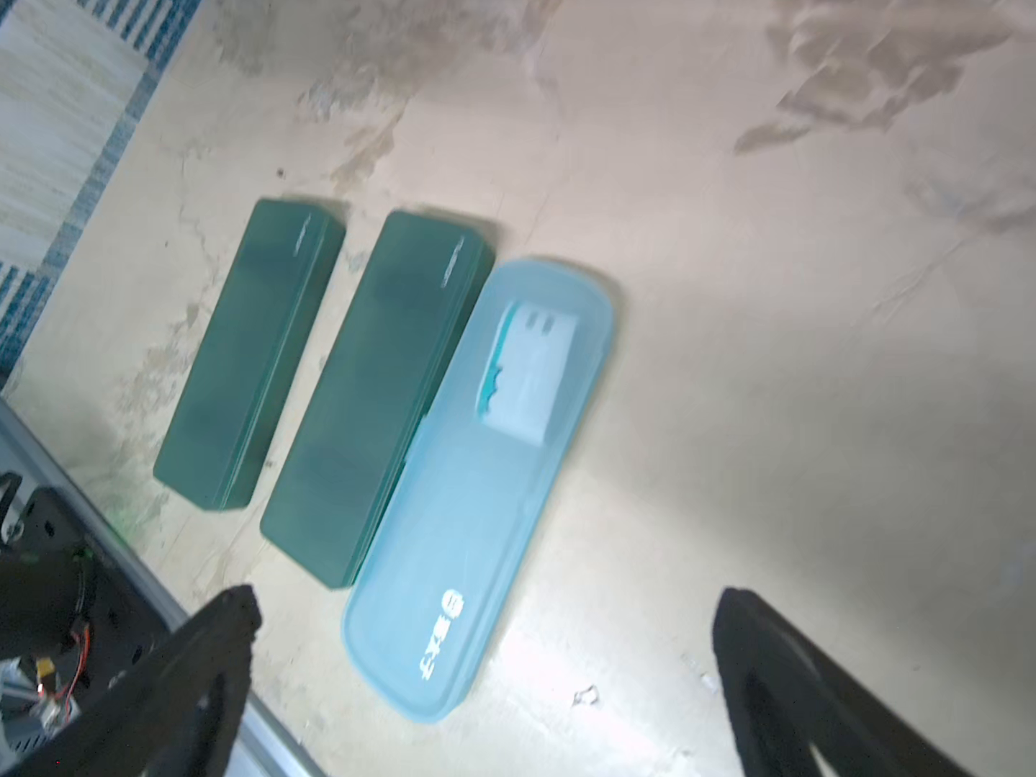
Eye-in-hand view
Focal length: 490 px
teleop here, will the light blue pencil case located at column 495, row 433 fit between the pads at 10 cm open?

yes

